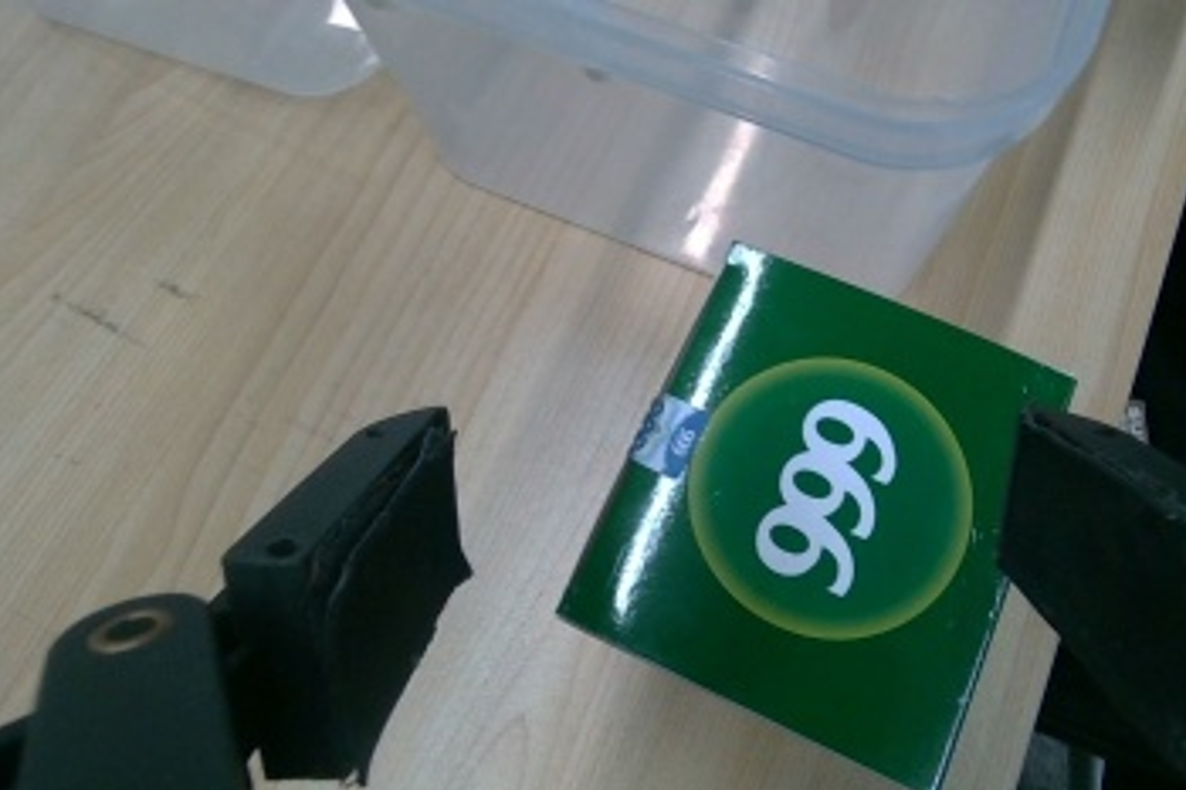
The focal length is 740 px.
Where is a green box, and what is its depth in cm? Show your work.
Position in the image: (787, 571)
Endpoints: (746, 703), (926, 316)
Apparent size = sqrt((926 - 746)**2 + (703 - 316)**2) = 427 px
True size ~ 8.4 cm
Distance = focal length * true size / apparent size = 740 * 8.4 / 427 = 14.6 cm
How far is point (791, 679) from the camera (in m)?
0.132
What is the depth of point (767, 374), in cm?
14.8
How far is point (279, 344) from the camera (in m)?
0.241
